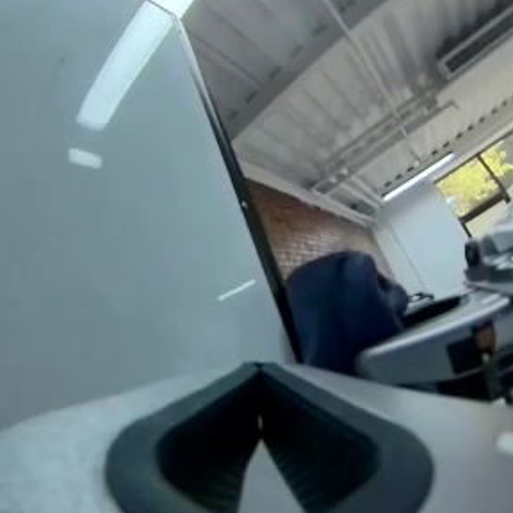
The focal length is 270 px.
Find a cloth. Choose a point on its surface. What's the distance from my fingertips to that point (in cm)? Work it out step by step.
Where the fingertips would meet: at (264, 357), depth ≈ 11.0 cm
Cloth: at (342, 307), depth ≈ 15.9 cm
Forward = object depth − fingertip depth = 15.9 − 11.0 = 4.9 cm
Right of the fingertips ≈ 5.2 cm
Down from the fingertips ≈ -0.8 cm
Distance = √(forward² + right² + down²) = √(4.9² + 5.2² + (-0.8)²) = 7.2 cm
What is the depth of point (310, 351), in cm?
16.6
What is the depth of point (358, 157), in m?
2.949
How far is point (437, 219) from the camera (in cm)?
374.2
